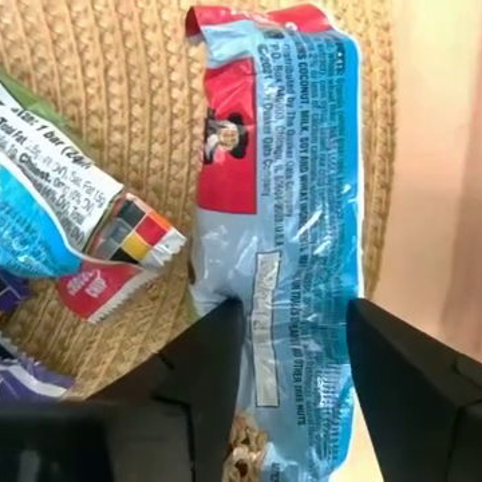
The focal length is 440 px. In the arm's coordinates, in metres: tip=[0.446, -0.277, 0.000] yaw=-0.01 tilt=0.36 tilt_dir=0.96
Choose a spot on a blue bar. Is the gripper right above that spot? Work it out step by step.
Blue bar: pixel (280, 243)
Where the gripper would land: (296, 321)
Offset right in the picture ~ -0.008 m
Offset up in the picture ~ 0.021 m
Picture right, in the arm's axes = (cos(yaw), sin(yaw)) = (cos(-0.01), sin(-0.01)) = (1.000, -0.010)
Picture up, in the arm's axes = (-sin(yaw), cos(yaw)) = (0.010, 1.000)
Move = offset right * picture right + offset up * picture up = -0.008 * (1.000, -0.010) + 0.021 * (0.010, 1.000) = (-0.008, 0.021) m
Target = tip + move = (0.446, -0.277) + (-0.008, 0.021) = (0.438, -0.256) m
Distance to move = sqrt((-0.008)**2 + 0.021**2) = 0.022 m
Lined up (within 0.02 m)? 0.022 >= 0.02, so no
